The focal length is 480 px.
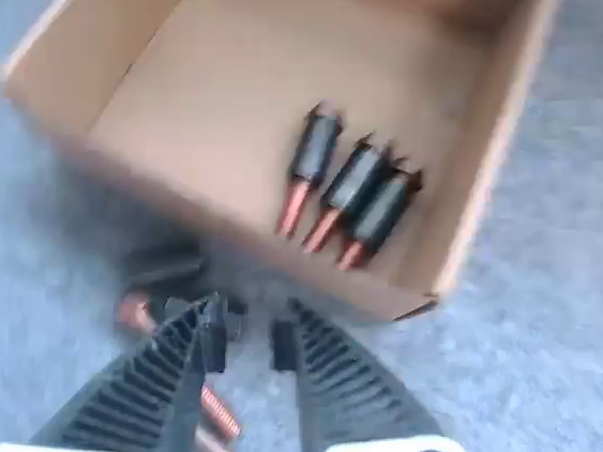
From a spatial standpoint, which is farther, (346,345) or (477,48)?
(477,48)

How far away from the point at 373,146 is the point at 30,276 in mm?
175

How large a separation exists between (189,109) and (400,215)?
0.126 meters

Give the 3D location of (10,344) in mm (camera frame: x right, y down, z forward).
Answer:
(-131, 53, 217)

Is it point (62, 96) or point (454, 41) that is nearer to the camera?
point (62, 96)

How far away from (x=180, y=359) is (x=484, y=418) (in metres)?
0.164

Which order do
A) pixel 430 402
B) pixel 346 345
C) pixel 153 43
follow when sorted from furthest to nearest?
pixel 153 43, pixel 430 402, pixel 346 345

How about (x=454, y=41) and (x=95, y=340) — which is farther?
(x=454, y=41)

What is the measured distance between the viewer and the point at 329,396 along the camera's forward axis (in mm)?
90

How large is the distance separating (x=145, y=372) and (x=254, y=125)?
7.16 inches

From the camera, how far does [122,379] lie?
0.093 m

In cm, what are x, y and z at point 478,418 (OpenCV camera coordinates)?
(7.7, 8.4, 21.5)

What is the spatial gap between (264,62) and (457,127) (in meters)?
0.112

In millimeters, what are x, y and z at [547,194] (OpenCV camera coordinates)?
(125, -16, 249)

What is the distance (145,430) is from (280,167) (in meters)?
0.181

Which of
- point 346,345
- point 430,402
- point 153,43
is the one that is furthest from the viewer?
point 153,43

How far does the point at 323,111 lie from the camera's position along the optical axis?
0.243 meters

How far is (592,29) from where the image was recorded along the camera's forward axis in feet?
0.929

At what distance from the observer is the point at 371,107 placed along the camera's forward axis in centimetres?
26.2

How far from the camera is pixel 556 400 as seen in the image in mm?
218

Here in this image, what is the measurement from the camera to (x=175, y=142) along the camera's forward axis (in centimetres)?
25.3

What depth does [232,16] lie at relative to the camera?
280 millimetres

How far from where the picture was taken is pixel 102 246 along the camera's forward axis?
0.233 meters
